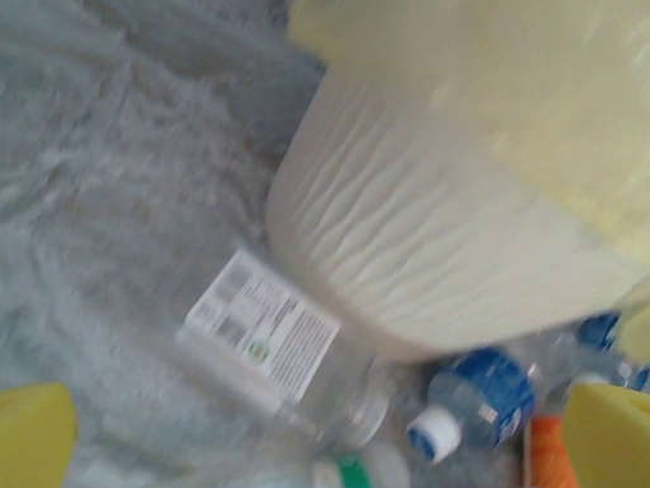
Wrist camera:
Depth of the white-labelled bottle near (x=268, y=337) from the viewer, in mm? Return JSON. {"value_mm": 309}
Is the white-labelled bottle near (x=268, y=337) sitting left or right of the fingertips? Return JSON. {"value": "left"}
